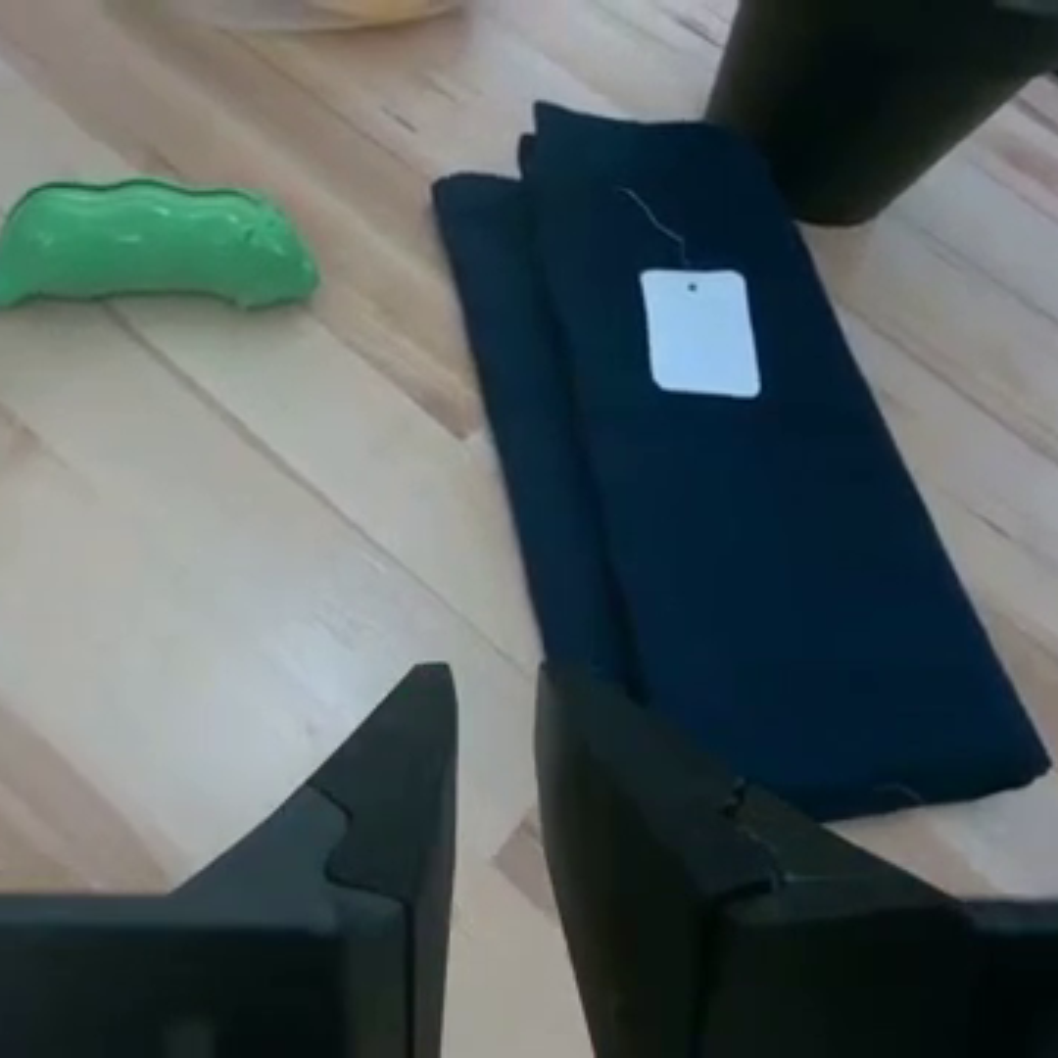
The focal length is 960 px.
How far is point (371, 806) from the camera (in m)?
0.070
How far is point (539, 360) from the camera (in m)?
0.297
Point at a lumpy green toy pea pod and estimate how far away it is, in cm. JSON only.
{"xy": [139, 236], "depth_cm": 26.4}
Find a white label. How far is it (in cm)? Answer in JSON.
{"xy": [706, 365], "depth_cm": 30.4}
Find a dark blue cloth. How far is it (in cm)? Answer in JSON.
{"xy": [745, 586], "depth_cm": 26.5}
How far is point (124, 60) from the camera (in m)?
0.336
